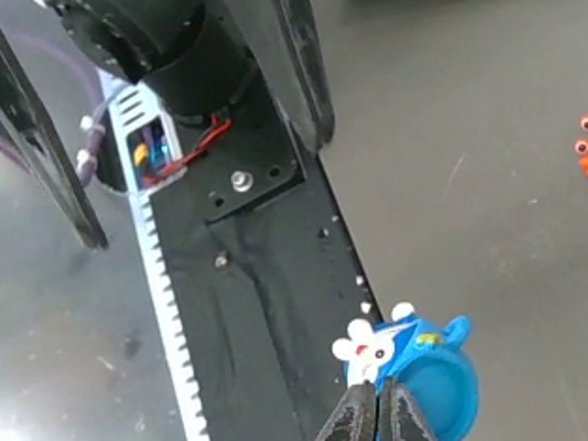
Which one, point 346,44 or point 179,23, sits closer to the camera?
point 179,23

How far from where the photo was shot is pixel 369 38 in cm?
48.9

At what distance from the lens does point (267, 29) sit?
0.174 metres

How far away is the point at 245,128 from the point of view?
49.0 cm

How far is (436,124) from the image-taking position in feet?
1.441

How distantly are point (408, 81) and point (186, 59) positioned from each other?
13.3 cm

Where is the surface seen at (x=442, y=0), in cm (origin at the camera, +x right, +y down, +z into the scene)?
(9.5, -13.9, 47.5)

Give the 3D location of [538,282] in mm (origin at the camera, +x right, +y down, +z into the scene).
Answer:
(128, 32, 371)

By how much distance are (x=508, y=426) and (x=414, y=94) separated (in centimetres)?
21.1

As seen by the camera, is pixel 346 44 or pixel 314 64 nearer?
pixel 314 64

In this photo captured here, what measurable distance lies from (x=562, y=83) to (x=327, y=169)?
5.82 inches

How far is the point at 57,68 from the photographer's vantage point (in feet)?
2.000

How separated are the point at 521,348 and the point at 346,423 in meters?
0.270

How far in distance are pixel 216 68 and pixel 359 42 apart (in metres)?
0.094

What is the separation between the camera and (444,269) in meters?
0.398

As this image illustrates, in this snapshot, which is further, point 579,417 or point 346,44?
point 346,44

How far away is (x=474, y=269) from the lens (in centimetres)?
39.0

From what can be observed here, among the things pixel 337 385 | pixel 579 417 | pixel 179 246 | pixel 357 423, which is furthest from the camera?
pixel 179 246

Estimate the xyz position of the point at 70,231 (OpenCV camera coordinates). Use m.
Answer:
(-0.149, 0.009, 0.526)

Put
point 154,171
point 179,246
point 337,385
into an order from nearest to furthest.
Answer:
point 337,385 → point 179,246 → point 154,171

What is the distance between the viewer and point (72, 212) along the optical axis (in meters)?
0.161

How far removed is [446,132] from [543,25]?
3.42 inches

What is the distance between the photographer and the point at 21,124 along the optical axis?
0.154 m
